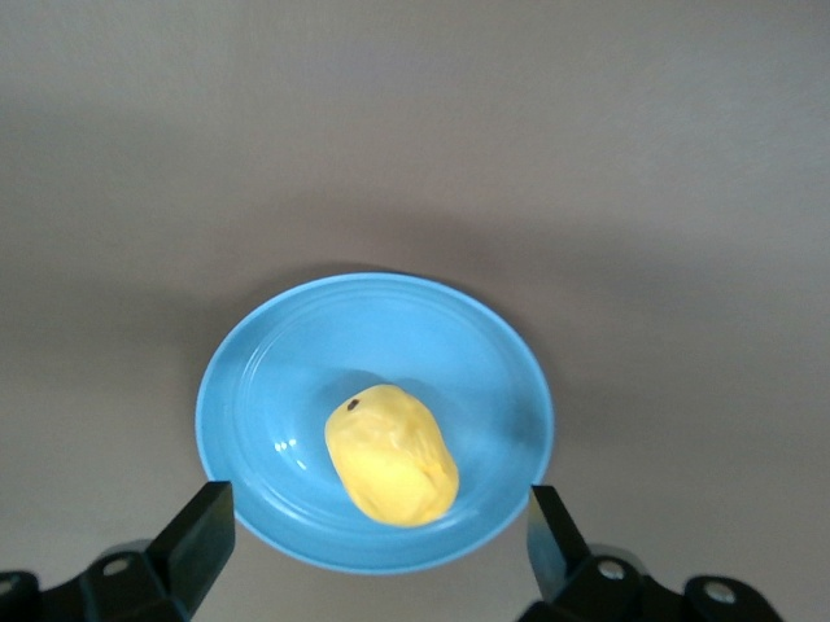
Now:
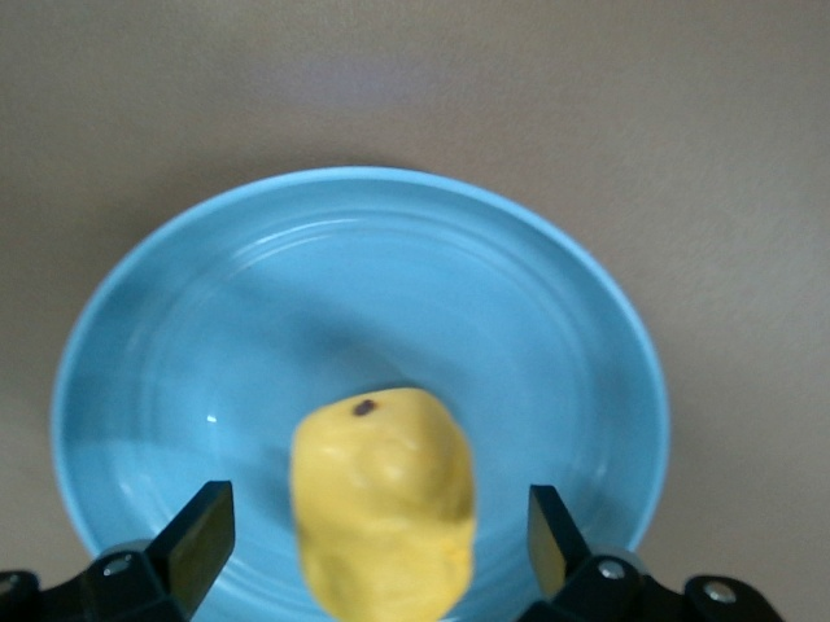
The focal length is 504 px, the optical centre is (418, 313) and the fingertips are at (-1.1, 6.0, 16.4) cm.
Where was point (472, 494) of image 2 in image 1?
[435, 441]
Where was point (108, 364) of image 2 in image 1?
[216, 421]
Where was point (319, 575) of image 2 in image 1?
[360, 499]
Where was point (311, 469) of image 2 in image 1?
[336, 446]
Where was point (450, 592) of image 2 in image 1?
[434, 491]
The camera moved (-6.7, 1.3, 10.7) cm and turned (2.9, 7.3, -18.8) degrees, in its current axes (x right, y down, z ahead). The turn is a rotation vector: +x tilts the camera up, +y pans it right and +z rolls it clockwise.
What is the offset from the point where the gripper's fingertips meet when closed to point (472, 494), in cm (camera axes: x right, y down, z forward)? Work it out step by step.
In image 1: (435, 441)
Lens distortion: small
Without the rotation = (435, 441) rotated by (-2.9, -7.3, 18.8) degrees = (324, 457)
Parallax in x = 324 - 472 = -148 px
Pixels from centre = 324 - 418 = -94 px
Depth = (focal length · move right - pixels from centre · move ahead) / parallax = (504 · (-6.7) - (-94) · 10.7) / (-148) = (-3376.8 - (-1005.8)) / (-148) = -2371 / (-148) = 16.0 cm
Right of the camera = (x - centre x) · depth / focal length = (472 - 418) · 16.0 / 504 = 1.7 cm
Down from the camera = (y - centre y) · depth / focal length = (494 - 313) · 16.0 / 504 = 5.7 cm
Offset = (right, down, depth) - fingertips = (1.7, 5.7, 16.0) - (-1.1, 6.0, 16.4) = (2.8, -0.3, -0.4) cm
Between the fingers? maybe
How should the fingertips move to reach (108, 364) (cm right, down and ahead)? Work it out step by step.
In image 1: (216, 421)
Lens distortion: small
Without the rotation = (216, 421) rotated by (-2.9, -7.3, 18.8) degrees = (105, 368)
Parallax in y = 368 - 364 = 4 px, too small to triangulate
Depth by eye ≈ 15.9 cm
Right of the camera ≈ -9.9 cm
Down from the camera ≈ 1.7 cm
Offset = (right, down, depth) - fingertips = (-9.9, 1.7, 15.9) - (-1.1, 6.0, 16.4) = (-8.8, -4.3, -0.5) cm
Between the fingers? no
